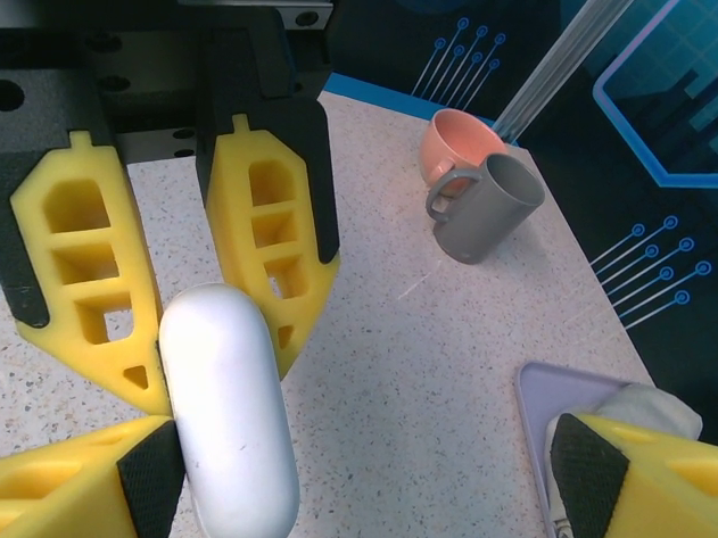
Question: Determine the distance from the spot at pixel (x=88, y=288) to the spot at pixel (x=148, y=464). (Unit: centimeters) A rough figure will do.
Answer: around 4 cm

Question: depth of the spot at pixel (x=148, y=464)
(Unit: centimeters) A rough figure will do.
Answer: around 8 cm

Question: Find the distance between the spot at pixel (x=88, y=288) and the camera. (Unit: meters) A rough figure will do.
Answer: around 0.09 m

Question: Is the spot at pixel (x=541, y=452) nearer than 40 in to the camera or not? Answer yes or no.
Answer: yes

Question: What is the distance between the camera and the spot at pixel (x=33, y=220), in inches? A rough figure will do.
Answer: around 3 in

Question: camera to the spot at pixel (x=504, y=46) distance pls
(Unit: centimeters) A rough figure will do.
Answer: around 73 cm

